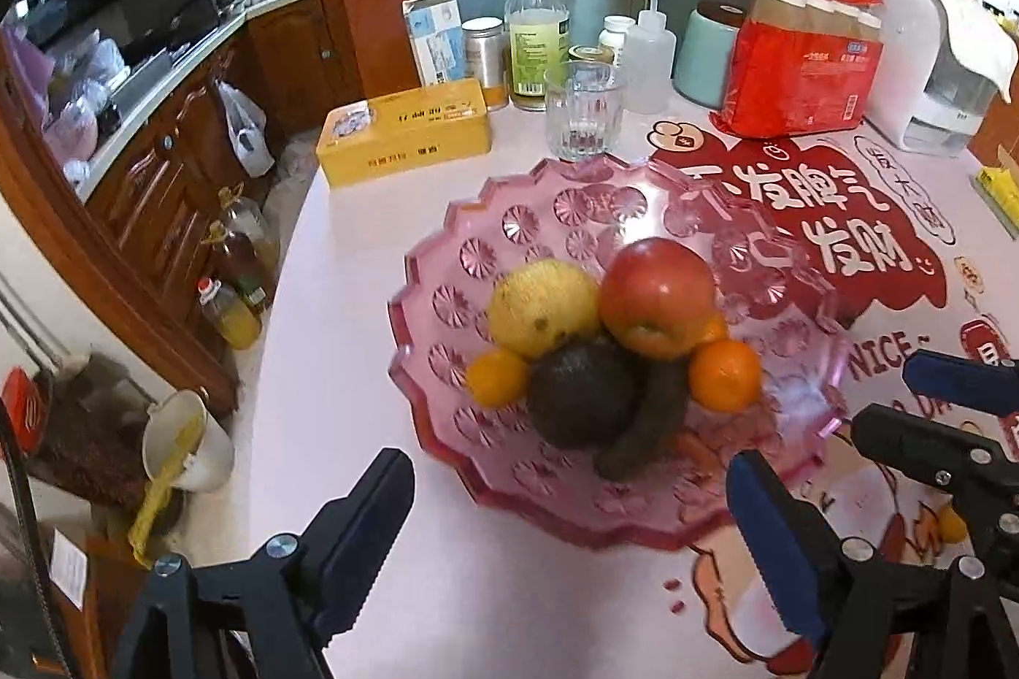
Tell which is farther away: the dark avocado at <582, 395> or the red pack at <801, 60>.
The red pack
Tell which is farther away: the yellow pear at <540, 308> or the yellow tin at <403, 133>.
The yellow tin
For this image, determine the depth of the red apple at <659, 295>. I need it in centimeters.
22.9 cm
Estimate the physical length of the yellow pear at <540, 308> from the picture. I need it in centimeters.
6.8 cm
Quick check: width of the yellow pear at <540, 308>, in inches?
1.9 in
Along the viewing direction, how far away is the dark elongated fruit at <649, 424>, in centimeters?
23.9 cm
